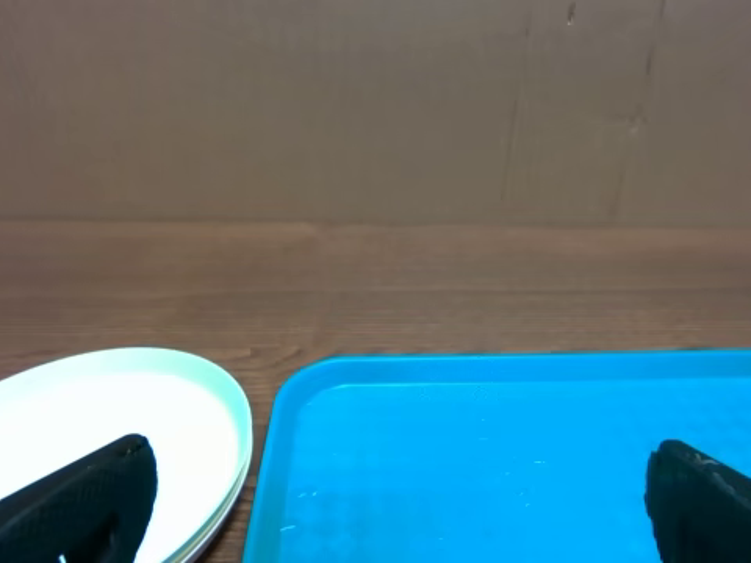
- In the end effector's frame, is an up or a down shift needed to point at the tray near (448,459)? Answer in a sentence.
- Shift down.
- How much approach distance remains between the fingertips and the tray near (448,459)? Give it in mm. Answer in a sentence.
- The tray near (448,459) is 156 millimetres ahead.
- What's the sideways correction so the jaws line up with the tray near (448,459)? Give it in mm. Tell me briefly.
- Roughly 28 millimetres right.
